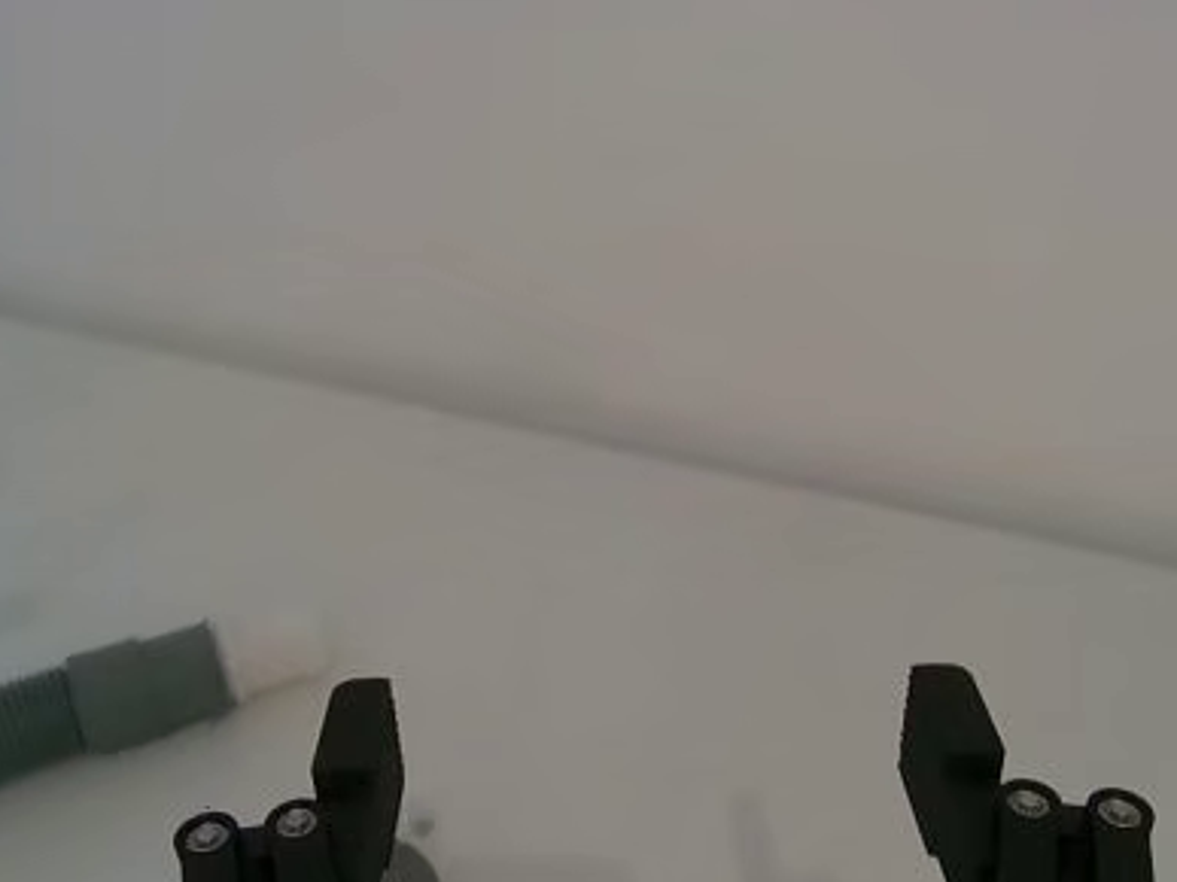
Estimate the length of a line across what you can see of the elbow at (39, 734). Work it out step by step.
Physical size ≈ 2.5 cm
Edges: (17, 679), (53, 766)
Size in the image = √((53 - 17)² + (766 - 679)²) = 94 px
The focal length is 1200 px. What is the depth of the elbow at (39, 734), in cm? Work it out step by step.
Depth = focal length · physical size / size in the image = 1200 · 2.5 / 94 = 31.9 cm
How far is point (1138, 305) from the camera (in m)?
0.344
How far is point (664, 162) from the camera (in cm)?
37.6
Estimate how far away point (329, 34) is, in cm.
39.8
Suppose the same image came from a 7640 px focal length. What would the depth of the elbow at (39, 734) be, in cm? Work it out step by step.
Depth = focal length · physical size / size in the image = 7640 · 2.5 / 94 = 203.2 cm
